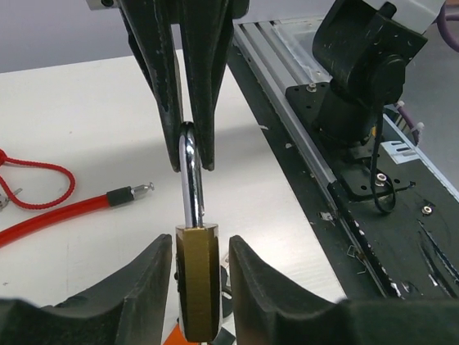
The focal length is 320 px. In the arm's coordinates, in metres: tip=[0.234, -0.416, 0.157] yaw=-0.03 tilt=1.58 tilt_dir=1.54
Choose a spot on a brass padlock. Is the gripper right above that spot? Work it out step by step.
Brass padlock: at (198, 243)
Where the gripper would land: (198, 241)
Gap right in the picture ≈ 0.002 m
Gap up in the picture ≈ -0.023 m
Picture right, in the arm's axes = (cos(yaw), sin(yaw)) = (cos(-0.03), sin(-0.03)) = (1.000, -0.030)
Picture up, in the arm's axes = (-sin(yaw), cos(yaw)) = (0.030, 1.000)
Move = gap right × picture right + gap up × picture up = 0.002 × (1.000, -0.030) + (-0.023) × (0.030, 1.000) = (0.001, -0.023) m
Target = tip + move = (0.234, -0.416) + (0.001, -0.023) = (0.235, -0.439) m
Length of the move = √(0.001² + (-0.023)²) = 0.023 m
Lined up (within 0.02 m)? 0.023 ≥ 0.02, so no
